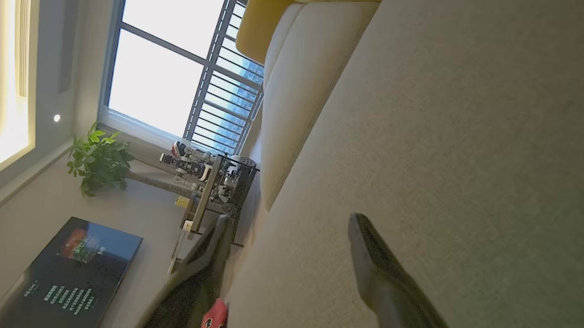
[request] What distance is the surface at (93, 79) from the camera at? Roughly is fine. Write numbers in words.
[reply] Twelve feet
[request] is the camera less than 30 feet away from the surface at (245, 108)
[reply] Yes
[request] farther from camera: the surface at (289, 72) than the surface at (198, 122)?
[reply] No
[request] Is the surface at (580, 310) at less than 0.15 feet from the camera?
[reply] No
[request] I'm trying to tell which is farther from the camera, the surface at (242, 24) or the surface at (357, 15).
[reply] The surface at (242, 24)
